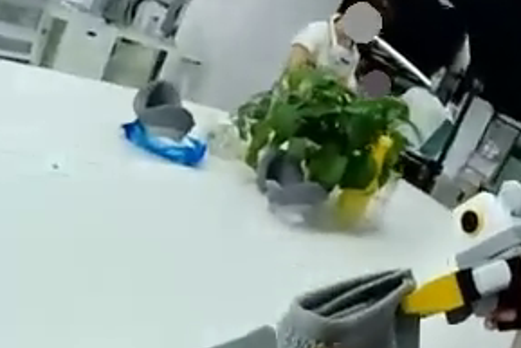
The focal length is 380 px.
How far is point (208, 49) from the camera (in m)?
3.22
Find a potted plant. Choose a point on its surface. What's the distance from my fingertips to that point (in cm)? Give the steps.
Where the fingertips would meet: at (311, 333), depth ≈ 12.4 cm
Potted plant: at (343, 136), depth ≈ 74.5 cm
Ahead = object depth - fingertip depth = 74.5 - 12.4 = 62.1 cm
Right of the fingertips ≈ 5.0 cm
Down from the fingertips ≈ -14.9 cm
Straight-line distance = √(ahead² + right² + down²) = √(62.1² + 5.0² + (-14.9)²) = 64.1 cm
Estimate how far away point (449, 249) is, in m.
1.07
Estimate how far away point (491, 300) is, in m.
0.28
